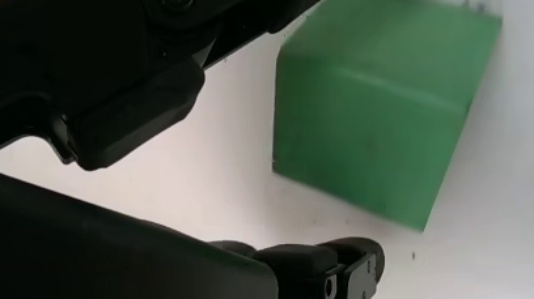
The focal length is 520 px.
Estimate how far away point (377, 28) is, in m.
0.143
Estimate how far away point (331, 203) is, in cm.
23.6
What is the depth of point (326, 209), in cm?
24.1
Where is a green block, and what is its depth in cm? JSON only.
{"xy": [381, 69], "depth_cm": 12.8}
